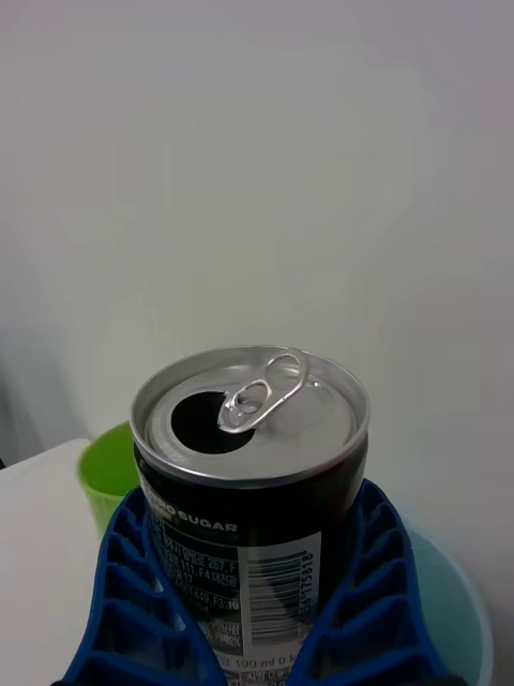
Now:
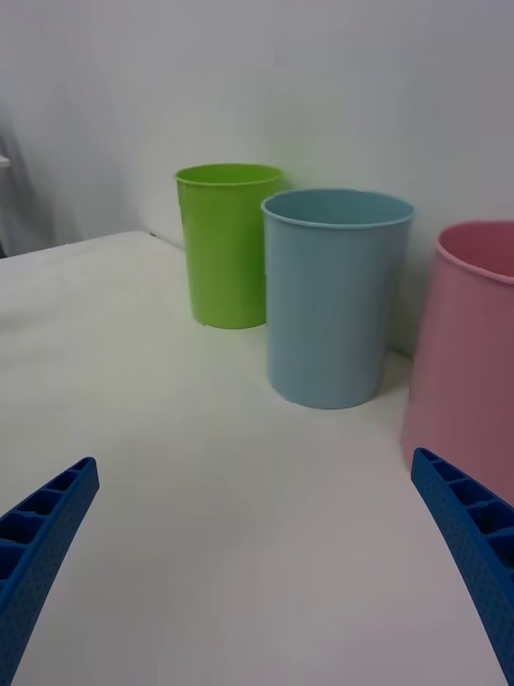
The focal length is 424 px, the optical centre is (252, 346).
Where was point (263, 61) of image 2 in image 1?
[204, 289]
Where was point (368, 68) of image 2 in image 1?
[348, 318]
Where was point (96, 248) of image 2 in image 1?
[32, 476]
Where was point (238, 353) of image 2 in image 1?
out of view
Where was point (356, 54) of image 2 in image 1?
[326, 299]
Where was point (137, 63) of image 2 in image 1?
[70, 270]
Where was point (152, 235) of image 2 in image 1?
hidden
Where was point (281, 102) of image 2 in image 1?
[232, 338]
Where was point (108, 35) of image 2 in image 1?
[41, 241]
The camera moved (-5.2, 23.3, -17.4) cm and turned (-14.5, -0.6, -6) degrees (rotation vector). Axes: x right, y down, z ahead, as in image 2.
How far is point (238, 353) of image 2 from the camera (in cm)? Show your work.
In image 1: out of view, so can't triangulate
Estimated depth ≈ 61.3 cm
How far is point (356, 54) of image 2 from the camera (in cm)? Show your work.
In image 1: (326, 299)
Lens distortion: too large to triangulate
Estimated depth ≈ 49.8 cm
